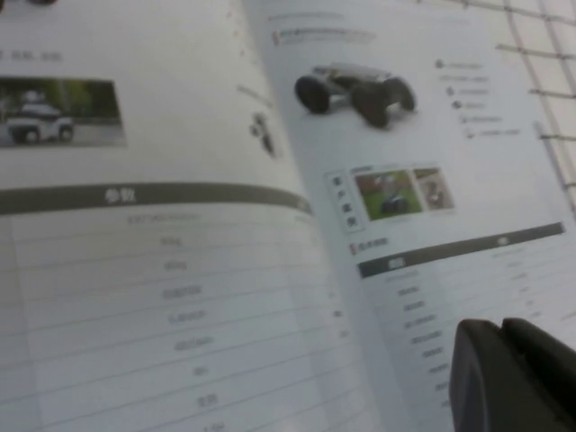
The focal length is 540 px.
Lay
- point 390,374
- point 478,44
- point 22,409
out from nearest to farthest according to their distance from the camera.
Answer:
point 22,409 → point 390,374 → point 478,44

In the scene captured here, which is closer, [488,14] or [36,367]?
[36,367]

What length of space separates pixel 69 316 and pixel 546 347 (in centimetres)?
14.1

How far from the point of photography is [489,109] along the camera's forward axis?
1.137 feet

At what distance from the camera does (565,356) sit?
0.307 feet

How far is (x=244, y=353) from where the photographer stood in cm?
20.0

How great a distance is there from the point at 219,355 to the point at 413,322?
109 mm

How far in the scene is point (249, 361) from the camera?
0.657 ft

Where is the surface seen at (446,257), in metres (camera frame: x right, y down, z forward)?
(0.085, 0.018, 0.286)

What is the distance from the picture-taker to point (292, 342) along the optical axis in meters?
0.213

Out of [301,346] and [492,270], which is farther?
[492,270]

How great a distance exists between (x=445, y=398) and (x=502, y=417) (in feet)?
0.629

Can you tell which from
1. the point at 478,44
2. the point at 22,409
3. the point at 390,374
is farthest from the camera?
the point at 478,44

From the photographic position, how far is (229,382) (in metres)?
0.193

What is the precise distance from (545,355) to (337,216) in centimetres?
17.3

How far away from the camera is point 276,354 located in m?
0.207

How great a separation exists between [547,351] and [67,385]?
0.139 metres

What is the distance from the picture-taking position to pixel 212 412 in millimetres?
187

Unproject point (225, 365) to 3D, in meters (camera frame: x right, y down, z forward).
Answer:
(-0.021, 0.051, 0.195)

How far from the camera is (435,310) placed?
0.888ft

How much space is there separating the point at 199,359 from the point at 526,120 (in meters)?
0.280

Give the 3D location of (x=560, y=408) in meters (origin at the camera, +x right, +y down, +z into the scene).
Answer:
(0.041, 0.027, 0.081)
